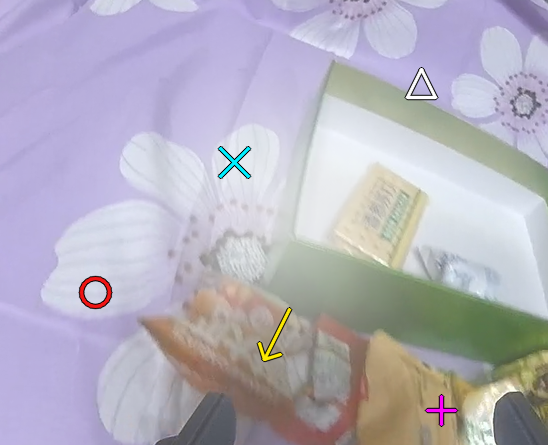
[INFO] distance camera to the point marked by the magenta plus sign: 0.192 m
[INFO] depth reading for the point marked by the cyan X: 0.313 m
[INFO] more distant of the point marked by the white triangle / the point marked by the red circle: the point marked by the white triangle
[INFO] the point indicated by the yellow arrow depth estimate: 0.170 m
